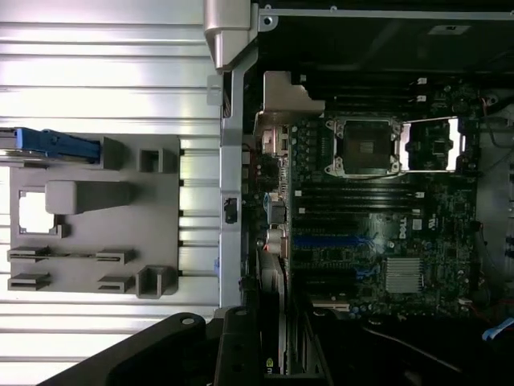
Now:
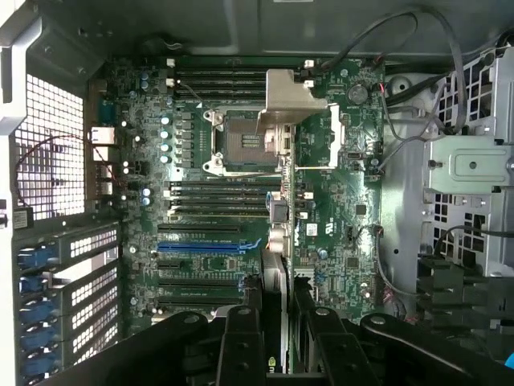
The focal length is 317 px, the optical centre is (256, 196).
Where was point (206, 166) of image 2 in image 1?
[328, 169]
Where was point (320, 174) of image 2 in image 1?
[424, 176]
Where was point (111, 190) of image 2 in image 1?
[247, 190]
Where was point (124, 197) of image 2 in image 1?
[257, 196]
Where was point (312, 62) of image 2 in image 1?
[425, 79]
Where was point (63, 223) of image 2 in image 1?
hidden
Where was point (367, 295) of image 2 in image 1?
[466, 281]
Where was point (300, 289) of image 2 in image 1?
on the gripper
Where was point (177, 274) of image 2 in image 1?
[299, 264]
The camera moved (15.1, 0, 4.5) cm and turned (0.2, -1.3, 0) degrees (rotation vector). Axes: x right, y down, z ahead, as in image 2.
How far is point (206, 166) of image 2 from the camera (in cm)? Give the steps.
Match in image 1: (328, 169)
Lens distortion: small
With the camera's turn undone = (328, 169) rotated by (-0.2, 1.3, 0) degrees = (336, 170)
Parallax in x = 336 − 206 = 130 px
Pixels from centre = 336 − 256 = 80 px
Depth = (focal length × move right − pixels from centre × move ahead) / parallax = (317 × 15.1 − 80 × 4.5) / 130 = (4786.7 − 360) / 130 = 4426.7 / 130 = 34.1 cm
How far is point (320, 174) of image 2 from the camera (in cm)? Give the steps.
Match in image 1: (424, 176)
Lens distortion: small
With the camera's turn undone = (424, 176) rotated by (-0.2, 1.3, 0) degrees = (433, 177)
Parallax in x = 433 − 320 = 113 px
Pixels from centre = 433 − 256 = 177 px
Depth = (focal length × move right − pixels from centre × move ahead) / parallax = (317 × 15.1 − 177 × 4.5) / 113 = (4786.7 − 796.5) / 113 = 3990.2 / 113 = 35.3 cm
